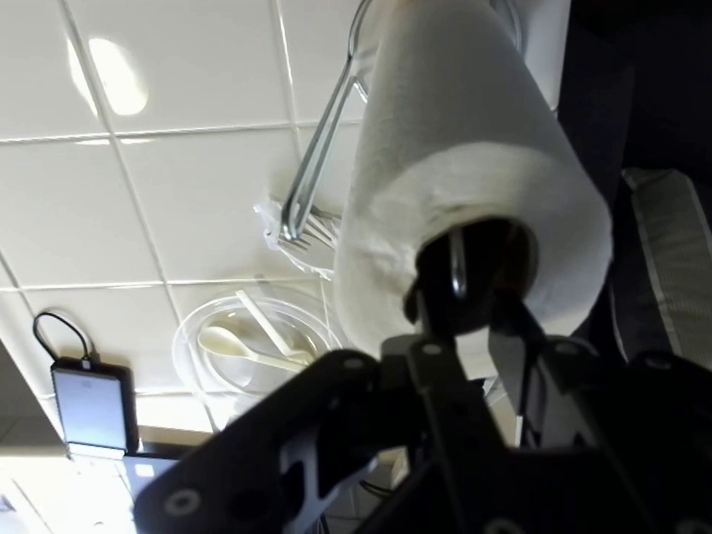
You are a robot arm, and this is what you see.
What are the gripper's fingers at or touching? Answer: The end of the paper roll
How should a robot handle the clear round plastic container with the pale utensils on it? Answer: Grip it gently and keep it level so it doesn't crack and the utensils don't slide off.
Compare the depth of pixel 367,81 and pixel 25,407; which is closer to the camera? Format: JSON Answer: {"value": "pixel 367,81"}
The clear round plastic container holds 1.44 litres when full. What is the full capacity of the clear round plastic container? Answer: 1.44 litres
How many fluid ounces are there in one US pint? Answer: 16 fluid ounces
i need the depth for the metal rod seen at 458,262
Answer in inches. Round it. Format: JSON Answer: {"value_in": 7}
Report the depth value at pixel 29,229. Answer in inches. Round it. Format: JSON Answer: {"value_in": 20}
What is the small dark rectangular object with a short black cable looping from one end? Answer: A portable electronic device
